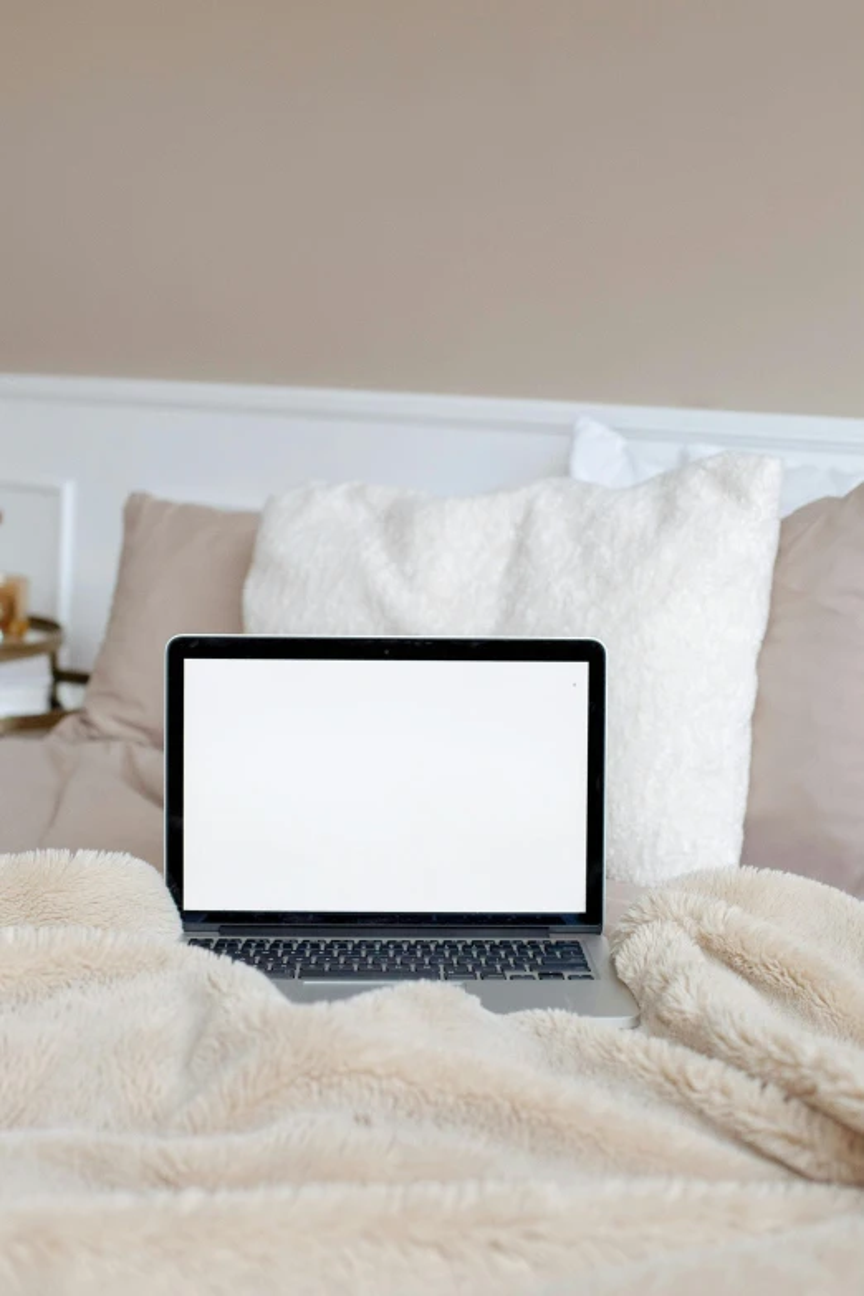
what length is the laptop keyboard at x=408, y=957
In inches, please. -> about 10.7 inches
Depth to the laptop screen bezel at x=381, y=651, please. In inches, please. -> about 60.9 inches
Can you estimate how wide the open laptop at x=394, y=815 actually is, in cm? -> about 33.2 centimeters
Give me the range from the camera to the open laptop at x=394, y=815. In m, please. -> about 1.524 meters
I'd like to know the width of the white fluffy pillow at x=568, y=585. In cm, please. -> about 42.7 centimeters
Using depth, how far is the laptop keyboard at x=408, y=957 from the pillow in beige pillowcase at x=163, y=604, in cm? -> about 62.8 centimeters
